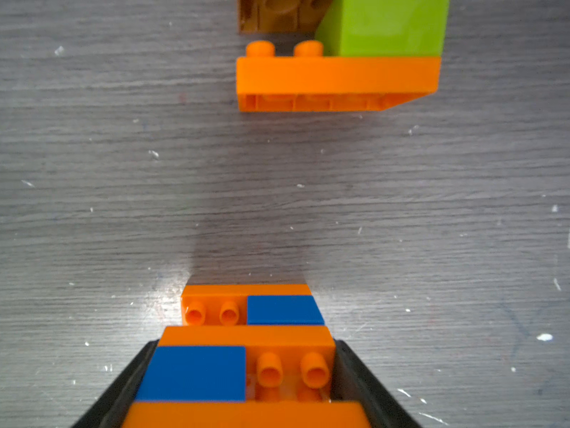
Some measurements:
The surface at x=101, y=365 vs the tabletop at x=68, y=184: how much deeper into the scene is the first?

2.1 cm

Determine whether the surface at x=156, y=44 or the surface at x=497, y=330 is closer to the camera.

the surface at x=156, y=44

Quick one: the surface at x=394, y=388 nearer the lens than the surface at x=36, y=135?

no

